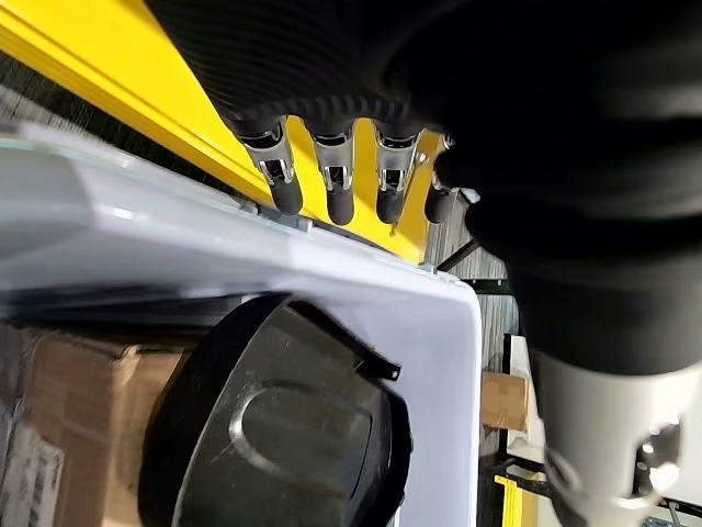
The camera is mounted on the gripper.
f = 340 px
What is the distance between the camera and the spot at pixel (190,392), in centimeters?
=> 14.9 centimeters
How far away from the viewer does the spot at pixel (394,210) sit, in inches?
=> 6.6 inches
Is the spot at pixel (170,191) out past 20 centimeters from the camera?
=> no
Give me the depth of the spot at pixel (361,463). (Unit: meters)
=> 0.309 meters
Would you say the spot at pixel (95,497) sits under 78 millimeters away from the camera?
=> no
